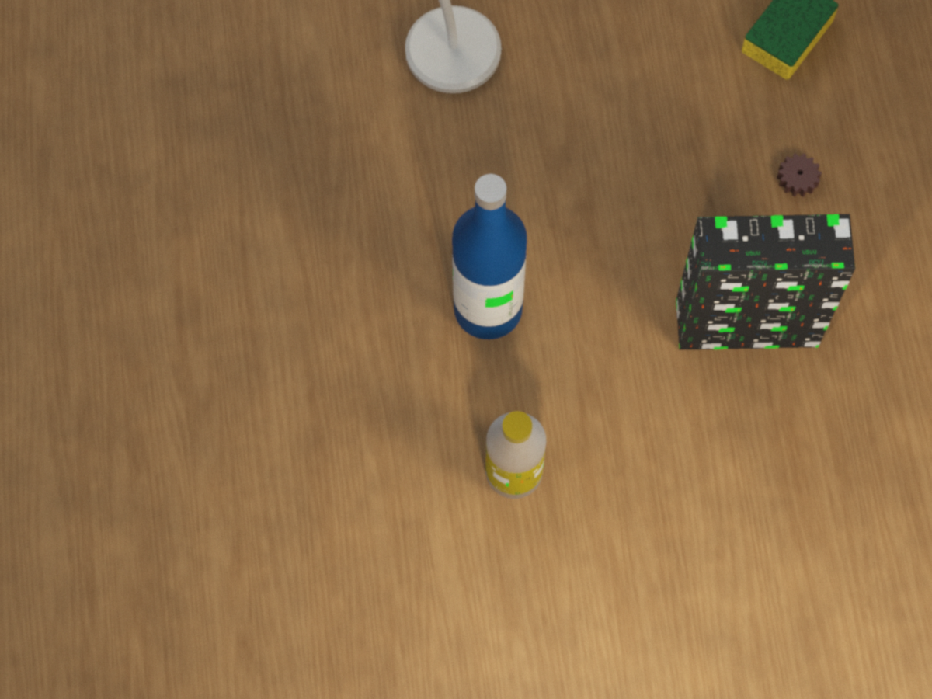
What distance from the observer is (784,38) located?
2169 mm

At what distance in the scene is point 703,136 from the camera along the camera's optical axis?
216.6 centimetres

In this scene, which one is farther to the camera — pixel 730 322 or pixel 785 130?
pixel 785 130

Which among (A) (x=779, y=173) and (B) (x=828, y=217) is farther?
(A) (x=779, y=173)

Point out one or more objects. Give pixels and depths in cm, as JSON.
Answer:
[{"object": "box", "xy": [763, 280], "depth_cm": 189.4}]

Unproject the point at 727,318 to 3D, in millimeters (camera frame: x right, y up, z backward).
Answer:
(274, 33, -1986)

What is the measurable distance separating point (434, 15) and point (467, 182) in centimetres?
21.0

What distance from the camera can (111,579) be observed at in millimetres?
1982

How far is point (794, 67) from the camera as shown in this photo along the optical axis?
2174mm

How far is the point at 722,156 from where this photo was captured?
2156 millimetres

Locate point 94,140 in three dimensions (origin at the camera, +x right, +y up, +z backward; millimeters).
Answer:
(-425, 239, -2166)

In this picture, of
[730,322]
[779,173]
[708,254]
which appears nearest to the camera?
[708,254]

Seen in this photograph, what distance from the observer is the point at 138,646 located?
195.6 cm

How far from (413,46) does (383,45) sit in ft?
0.14

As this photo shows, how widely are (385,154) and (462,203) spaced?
107mm

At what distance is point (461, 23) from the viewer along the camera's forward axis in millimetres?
2199

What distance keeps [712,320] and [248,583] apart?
559 millimetres

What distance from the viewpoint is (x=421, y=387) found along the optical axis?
2.06 m
